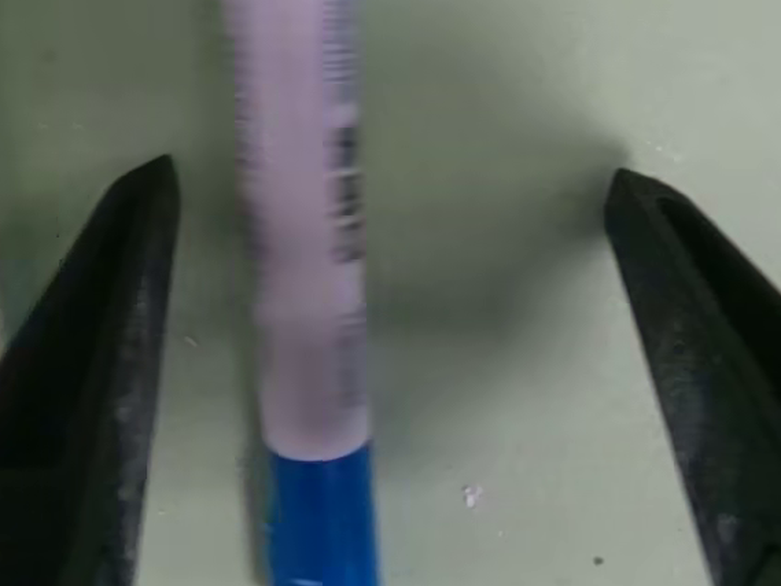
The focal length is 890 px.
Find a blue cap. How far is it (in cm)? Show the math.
Position in the image: (319, 519)
Endpoints: (270, 563), (377, 555)
Size in the image = sqrt((377 - 270)**2 + (563 - 555)**2) = 107 px
True size ~ 1.6 cm
Distance = focal length * true size / size in the image = 890 * 1.6 / 107 = 13.3 cm
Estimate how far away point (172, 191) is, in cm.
12.0
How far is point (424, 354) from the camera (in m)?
0.130
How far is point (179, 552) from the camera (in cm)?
14.3
